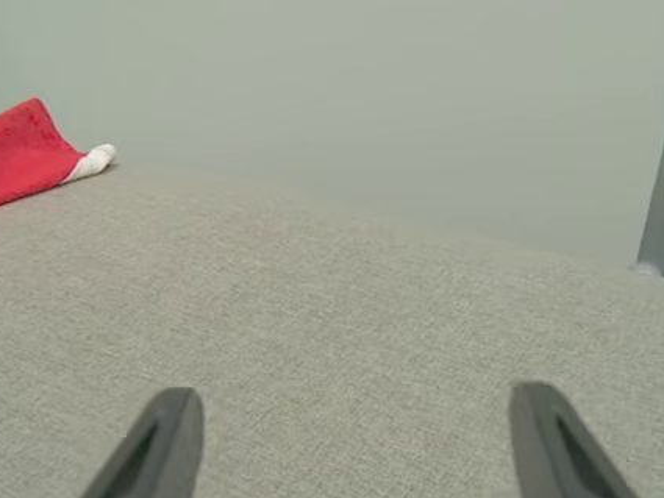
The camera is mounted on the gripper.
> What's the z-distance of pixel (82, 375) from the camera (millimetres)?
About 314 millimetres.
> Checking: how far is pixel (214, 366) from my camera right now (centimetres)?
About 31.8 centimetres.
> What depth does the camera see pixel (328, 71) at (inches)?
About 32.0 inches.
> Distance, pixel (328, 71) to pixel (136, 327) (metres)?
About 0.521 metres.
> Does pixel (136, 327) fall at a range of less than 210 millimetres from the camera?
No.
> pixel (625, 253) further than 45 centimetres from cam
Yes.
